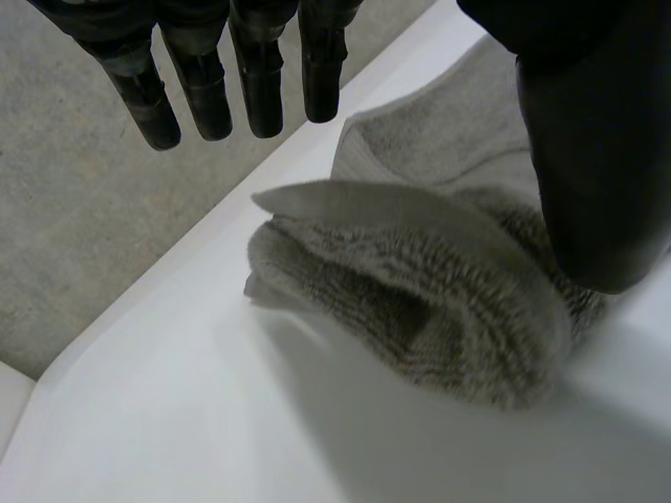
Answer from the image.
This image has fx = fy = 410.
Operator: Could you estimate how much farther pixel column 167, row 171 is from the camera than pixel column 101, row 460?
Robot: about 30.0 centimeters
Operator: What is the depth value of pixel column 71, row 213?
Robot: about 53.5 centimeters
Operator: Estimate the distance from the camera to pixel column 115, row 141.
Robot: about 53.9 centimeters
Operator: What is the distance between the camera and pixel column 234, row 75?
Robot: about 58.2 centimeters
Operator: From the camera, how far is pixel column 35, row 69?
Robot: about 48.7 centimeters
Operator: So is pixel column 77, row 100 further from the camera than 30 centimeters, would you say? True or false?
Robot: true
